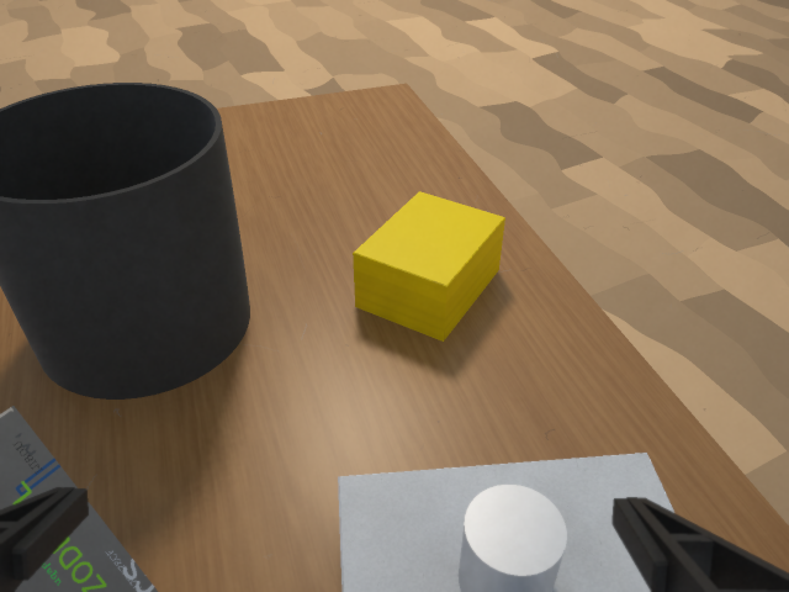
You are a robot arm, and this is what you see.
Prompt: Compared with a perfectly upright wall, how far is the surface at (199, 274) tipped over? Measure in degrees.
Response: 1 deg

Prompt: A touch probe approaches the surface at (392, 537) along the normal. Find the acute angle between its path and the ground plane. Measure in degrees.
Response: 90 deg

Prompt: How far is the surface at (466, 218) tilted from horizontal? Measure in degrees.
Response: 0 deg

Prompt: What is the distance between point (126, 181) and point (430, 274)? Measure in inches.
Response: 5 inches

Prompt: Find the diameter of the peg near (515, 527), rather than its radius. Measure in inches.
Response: 1 inch

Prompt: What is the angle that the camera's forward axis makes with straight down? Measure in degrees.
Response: 50 deg

